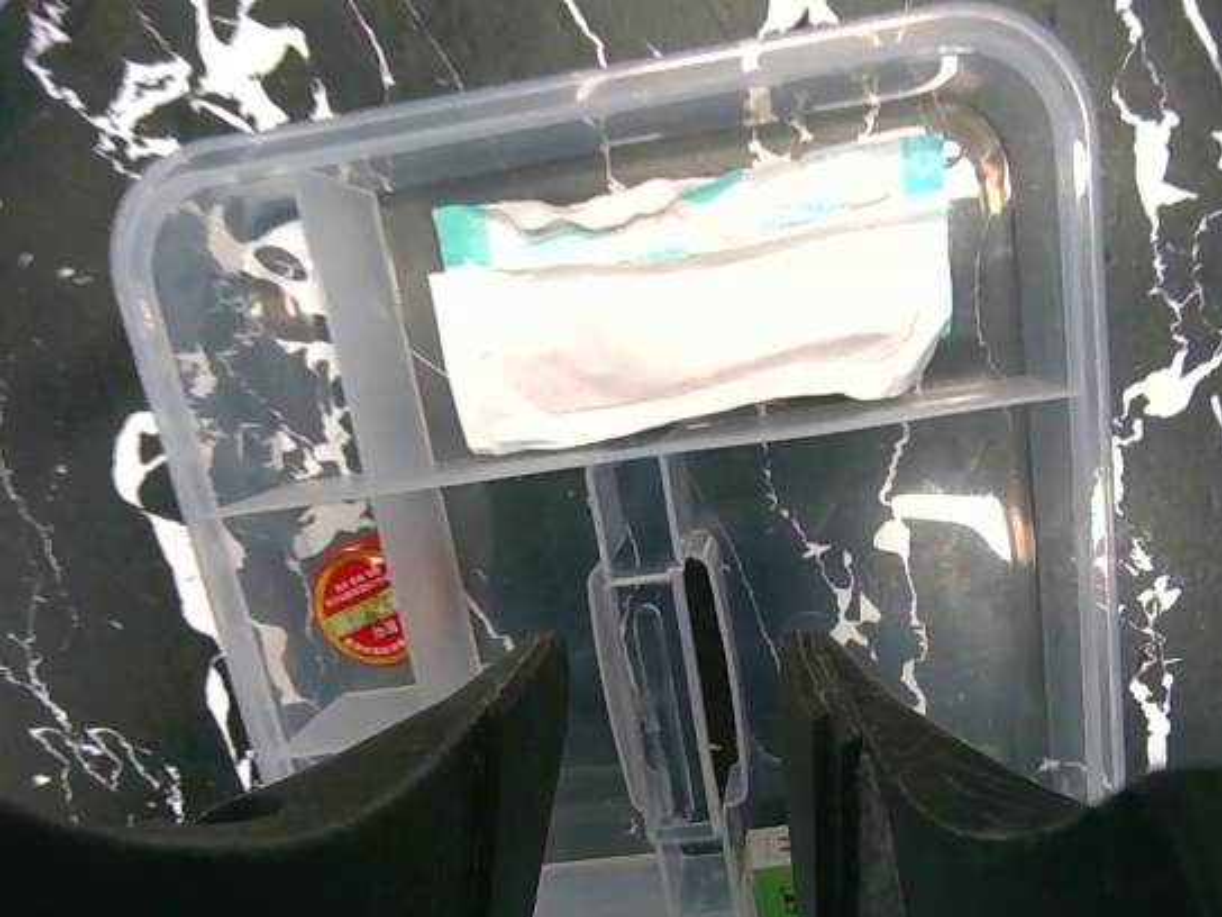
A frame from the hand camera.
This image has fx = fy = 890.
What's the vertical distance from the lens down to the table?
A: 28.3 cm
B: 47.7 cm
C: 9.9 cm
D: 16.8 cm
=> D
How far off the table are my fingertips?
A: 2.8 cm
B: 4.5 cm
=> A
